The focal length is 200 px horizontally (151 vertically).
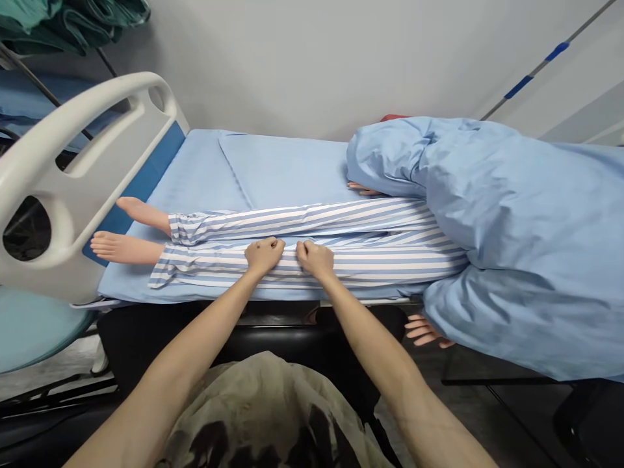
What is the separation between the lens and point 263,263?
407mm

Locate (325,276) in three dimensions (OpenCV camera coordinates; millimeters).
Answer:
(27, 117, 419)

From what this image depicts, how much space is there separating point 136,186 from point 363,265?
69.3 cm

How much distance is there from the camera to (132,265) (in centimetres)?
47.7

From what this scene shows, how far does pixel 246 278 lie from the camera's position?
374 mm

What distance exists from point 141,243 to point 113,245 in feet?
0.138

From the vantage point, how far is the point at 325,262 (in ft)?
1.430

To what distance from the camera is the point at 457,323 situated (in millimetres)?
444

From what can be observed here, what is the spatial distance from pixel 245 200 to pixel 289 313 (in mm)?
751

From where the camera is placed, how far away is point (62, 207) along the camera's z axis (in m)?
0.364

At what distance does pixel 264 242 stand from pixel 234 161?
54.7 cm

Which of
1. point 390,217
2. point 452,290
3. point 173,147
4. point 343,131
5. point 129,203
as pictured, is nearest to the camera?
point 129,203

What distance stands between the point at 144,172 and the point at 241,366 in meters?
0.720

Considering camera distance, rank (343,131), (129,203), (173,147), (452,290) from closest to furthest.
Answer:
1. (129,203)
2. (452,290)
3. (173,147)
4. (343,131)

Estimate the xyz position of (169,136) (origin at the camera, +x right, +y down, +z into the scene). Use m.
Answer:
(-0.508, -0.455, 0.695)

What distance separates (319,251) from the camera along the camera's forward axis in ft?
1.424

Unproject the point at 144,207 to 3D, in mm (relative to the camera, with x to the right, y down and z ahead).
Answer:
(-375, -78, 434)

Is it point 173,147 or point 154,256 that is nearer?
point 154,256

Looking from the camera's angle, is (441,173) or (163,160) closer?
(441,173)

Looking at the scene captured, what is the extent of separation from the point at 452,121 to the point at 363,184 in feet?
1.043

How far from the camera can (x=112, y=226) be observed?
1.549ft

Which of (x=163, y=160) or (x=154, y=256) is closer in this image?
(x=154, y=256)

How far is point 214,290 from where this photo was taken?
1.591 feet
